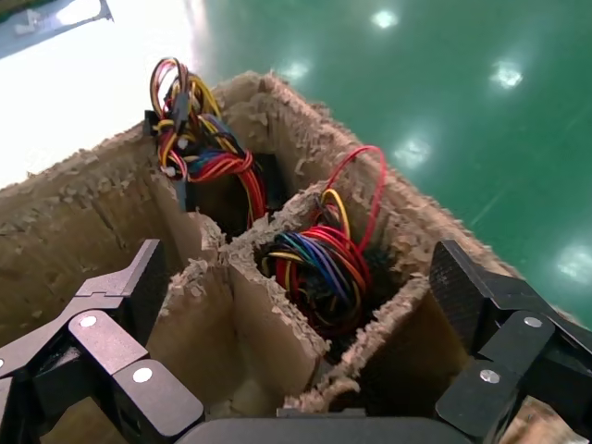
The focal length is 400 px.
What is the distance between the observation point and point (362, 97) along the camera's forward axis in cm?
173.6

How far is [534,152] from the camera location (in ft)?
5.029

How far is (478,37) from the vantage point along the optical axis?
1.936m

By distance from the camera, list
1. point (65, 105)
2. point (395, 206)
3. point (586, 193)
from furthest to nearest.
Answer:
point (586, 193) → point (65, 105) → point (395, 206)

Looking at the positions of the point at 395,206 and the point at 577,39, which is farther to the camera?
the point at 577,39

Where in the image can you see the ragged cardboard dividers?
(265,315)

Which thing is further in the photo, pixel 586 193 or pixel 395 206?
pixel 586 193

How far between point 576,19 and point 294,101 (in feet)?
7.664

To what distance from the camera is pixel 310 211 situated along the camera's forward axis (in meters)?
0.259

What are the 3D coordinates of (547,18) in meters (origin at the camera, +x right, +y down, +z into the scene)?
(1.198, -0.972, 2.001)

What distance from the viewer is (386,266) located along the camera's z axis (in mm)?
268

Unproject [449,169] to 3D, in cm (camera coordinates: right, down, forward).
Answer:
(55.3, -19.0, 150.1)

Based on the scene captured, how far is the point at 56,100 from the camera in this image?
0.702m

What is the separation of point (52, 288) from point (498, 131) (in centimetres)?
167.7

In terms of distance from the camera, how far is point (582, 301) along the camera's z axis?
1.207 meters

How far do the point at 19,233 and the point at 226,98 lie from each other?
0.163 m

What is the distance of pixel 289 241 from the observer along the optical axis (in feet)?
0.784

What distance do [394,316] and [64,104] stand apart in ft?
2.375
